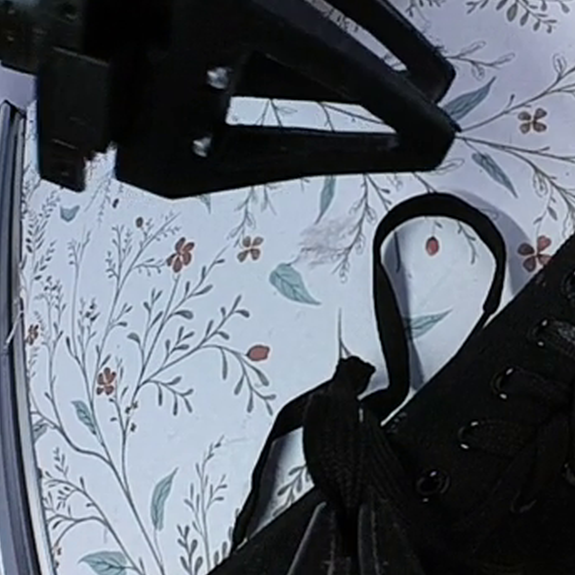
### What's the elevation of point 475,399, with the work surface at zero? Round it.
Its height is 4 cm.

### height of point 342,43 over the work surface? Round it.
Its height is 11 cm.

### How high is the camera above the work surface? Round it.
The camera is at 18 cm.

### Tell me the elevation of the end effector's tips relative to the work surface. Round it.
The tips are 9 cm up.

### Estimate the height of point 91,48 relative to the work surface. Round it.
Its height is 14 cm.

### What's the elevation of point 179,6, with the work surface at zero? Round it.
It's 14 cm up.

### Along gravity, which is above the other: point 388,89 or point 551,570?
It's point 388,89.

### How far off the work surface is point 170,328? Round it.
It's 0 cm up.

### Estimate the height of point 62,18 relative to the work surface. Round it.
It's 15 cm up.

